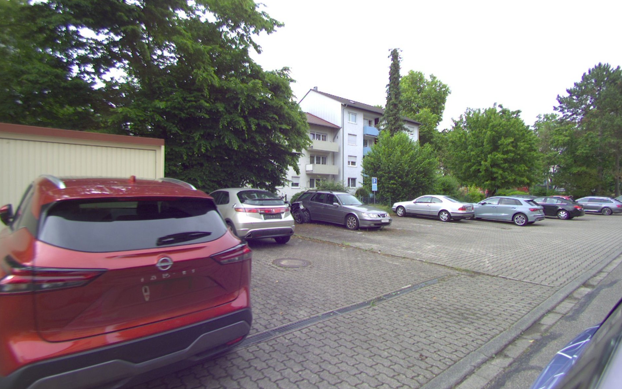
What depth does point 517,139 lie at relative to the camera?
31.0 metres

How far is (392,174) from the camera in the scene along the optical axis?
68.9 feet

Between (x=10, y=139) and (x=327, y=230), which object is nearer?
(x=10, y=139)

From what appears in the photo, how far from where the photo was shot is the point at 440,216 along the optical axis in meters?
17.9

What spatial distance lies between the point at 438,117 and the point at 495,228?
52.2 meters

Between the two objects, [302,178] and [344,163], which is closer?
[302,178]

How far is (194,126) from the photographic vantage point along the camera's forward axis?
38.1 feet

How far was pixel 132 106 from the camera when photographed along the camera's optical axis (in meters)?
9.77

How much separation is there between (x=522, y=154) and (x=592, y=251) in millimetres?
26258

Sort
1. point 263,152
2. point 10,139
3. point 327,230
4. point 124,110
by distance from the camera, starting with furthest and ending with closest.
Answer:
point 263,152 → point 327,230 → point 124,110 → point 10,139

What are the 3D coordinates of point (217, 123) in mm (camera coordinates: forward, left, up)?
(11412, 3292, 2394)

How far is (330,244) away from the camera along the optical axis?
9.06m

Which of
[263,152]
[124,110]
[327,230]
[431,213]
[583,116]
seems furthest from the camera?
[583,116]

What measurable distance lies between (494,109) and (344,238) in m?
27.3

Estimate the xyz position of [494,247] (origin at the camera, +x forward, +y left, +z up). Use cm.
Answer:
(945, -524, -145)

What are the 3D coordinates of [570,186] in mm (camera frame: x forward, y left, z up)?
(37814, -29580, 892)

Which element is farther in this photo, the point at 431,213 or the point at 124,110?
the point at 431,213

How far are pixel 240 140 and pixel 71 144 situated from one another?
7384mm

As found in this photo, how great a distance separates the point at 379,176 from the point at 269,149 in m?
10.6

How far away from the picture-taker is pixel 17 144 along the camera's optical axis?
218 inches

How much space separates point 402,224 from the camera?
15.2 meters

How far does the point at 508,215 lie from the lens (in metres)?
17.6

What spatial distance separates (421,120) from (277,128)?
5015 centimetres
